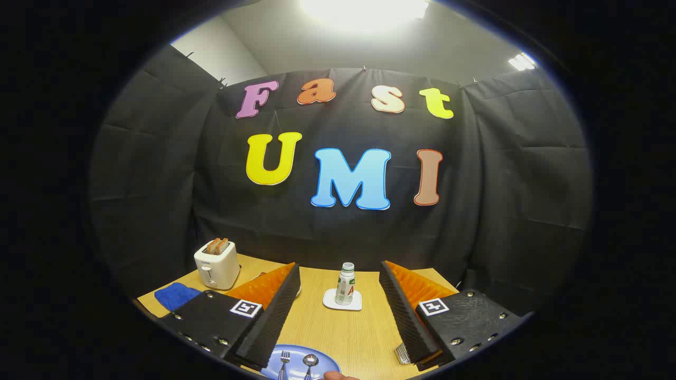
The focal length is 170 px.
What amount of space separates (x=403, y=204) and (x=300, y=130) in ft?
2.115

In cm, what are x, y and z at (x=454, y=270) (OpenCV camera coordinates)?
(63.7, 48.0, 74.7)

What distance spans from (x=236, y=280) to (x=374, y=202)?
2.392 feet

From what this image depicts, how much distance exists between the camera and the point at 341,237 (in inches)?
30.85

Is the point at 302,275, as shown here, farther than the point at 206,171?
No

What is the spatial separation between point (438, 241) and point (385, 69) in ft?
3.862

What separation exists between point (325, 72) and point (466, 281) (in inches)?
64.43

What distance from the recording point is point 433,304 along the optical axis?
0.063m

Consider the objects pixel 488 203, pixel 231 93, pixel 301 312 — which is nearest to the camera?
pixel 301 312

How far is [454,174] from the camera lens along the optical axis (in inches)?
29.19

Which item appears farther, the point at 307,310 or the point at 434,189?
the point at 434,189

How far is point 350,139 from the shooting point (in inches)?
30.41

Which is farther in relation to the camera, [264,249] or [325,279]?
[264,249]

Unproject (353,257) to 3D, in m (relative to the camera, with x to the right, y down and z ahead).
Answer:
(0.049, 0.332, 0.784)

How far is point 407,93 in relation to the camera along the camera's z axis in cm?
74.9

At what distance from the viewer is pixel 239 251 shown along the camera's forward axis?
81.7 centimetres

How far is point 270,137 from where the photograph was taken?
2.607ft

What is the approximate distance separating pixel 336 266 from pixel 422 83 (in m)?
1.287

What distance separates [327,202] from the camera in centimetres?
78.1

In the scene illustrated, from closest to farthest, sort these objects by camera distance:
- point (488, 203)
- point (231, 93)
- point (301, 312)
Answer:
point (301, 312) → point (488, 203) → point (231, 93)

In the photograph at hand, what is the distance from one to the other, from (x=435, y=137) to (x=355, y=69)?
0.658 metres

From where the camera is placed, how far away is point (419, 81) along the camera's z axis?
74.1 centimetres

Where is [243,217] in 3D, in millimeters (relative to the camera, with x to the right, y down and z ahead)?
(-527, 127, 810)
